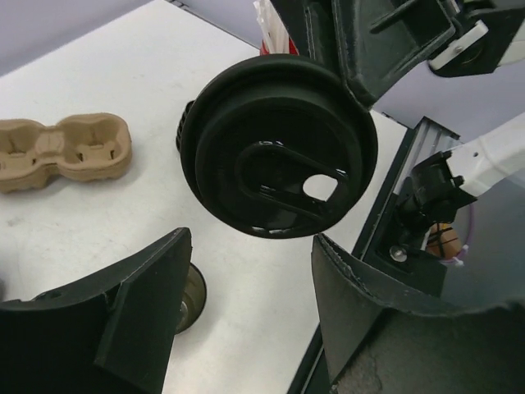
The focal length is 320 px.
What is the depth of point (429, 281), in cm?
52.9
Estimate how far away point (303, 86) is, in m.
0.12
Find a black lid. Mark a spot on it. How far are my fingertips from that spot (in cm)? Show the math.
Where the fingertips would meet: at (249, 237), depth ~ 14.9 cm
Black lid: at (279, 157), depth ~ 13.6 cm
Ahead = object depth - fingertip depth = 13.6 - 14.9 = -1.3 cm
Right of the fingertips ~ 1.3 cm
Down from the fingertips ~ -3.5 cm
Total distance = sqrt(ahead**2 + right**2 + down**2) = sqrt((-1.3)**2 + 1.3**2 + (-3.5)**2) = 4.0 cm
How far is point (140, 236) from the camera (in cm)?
47.6
